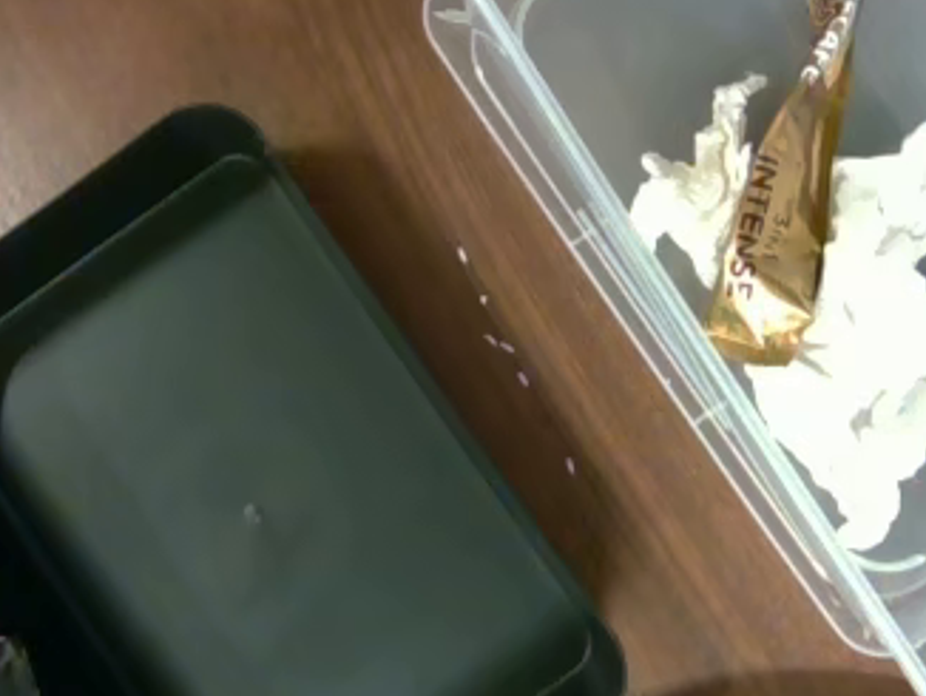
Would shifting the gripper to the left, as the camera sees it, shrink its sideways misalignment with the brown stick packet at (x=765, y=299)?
no

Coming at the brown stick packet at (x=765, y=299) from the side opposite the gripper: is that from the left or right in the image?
right

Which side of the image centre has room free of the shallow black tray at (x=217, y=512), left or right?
right

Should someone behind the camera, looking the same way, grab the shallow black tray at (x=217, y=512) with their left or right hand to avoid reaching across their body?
left

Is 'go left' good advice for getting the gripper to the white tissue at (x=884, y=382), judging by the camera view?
no

